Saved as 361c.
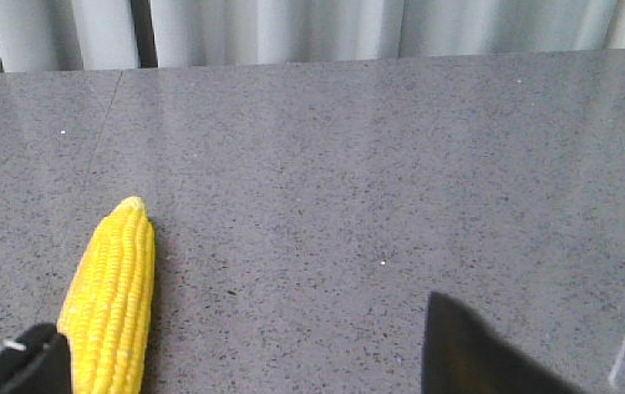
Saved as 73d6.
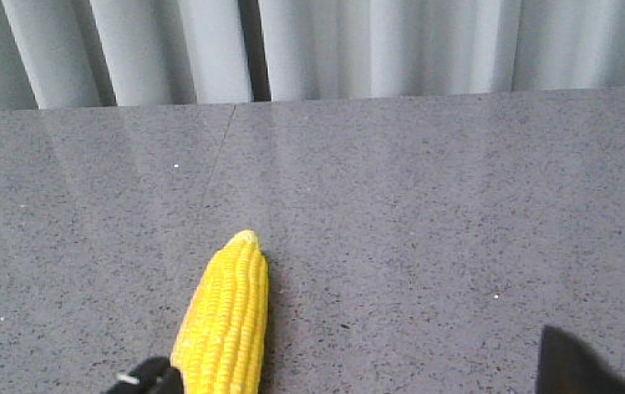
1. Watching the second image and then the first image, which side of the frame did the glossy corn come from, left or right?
Right
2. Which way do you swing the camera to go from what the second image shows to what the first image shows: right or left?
Right
